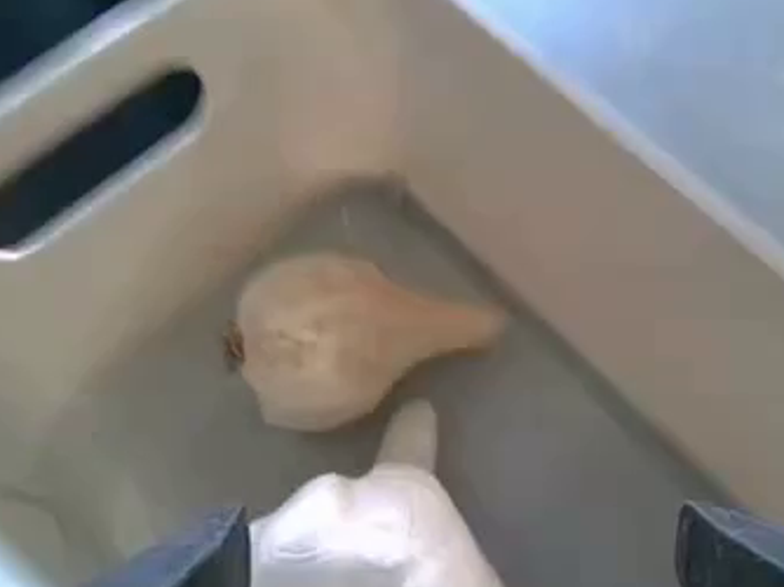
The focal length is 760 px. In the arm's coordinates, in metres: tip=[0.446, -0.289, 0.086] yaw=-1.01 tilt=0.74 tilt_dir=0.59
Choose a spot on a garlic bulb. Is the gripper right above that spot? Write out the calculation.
Garlic bulb: at (336, 329)
Going straight down, the gripper lands at: (469, 575)
Offset right in the picture ≈ -0.027 m
Offset up in the picture ≈ 0.056 m
Picture right, in the arm's axes = (cos(yaw), sin(yaw)) = (cos(-1.01), sin(-1.01)) = (0.532, -0.847)
Picture up, in the arm's axes = (-sin(yaw), cos(yaw)) = (0.847, 0.532)
Move = offset right × picture right + offset up × picture up = -0.027 × (0.532, -0.847) + 0.056 × (0.847, 0.532) = (0.033, 0.053) m
Goal = tip + move = (0.446, -0.289) + (0.033, 0.053) = (0.479, -0.236) m
Distance to move = √(0.033² + 0.053²) = 0.062 m
Lined up (within 0.02 m)? 0.062 ≥ 0.02, so no
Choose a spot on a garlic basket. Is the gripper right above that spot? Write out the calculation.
Garlic basket: at (3, 381)
Going straight down, the gripper lands at: (469, 575)
Offset right in the picture ≈ -0.107 m
Offset up in the picture ≈ 0.048 m
Picture right, in the arm's axes = (cos(yaw), sin(yaw)) = (cos(-1.01), sin(-1.01)) = (0.532, -0.847)
Picture up, in the arm's axes = (-sin(yaw), cos(yaw)) = (0.847, 0.532)
Move = offset right × picture right + offset up × picture up = -0.107 × (0.532, -0.847) + 0.048 × (0.847, 0.532) = (-0.016, 0.116) m
Goal = tip + move = (0.446, -0.289) + (-0.016, 0.116) = (0.430, -0.173) m
Distance to move = √((-0.016)² + 0.116²) = 0.117 m
Lined up (within 0.02 m)? 0.117 ≥ 0.02, so no
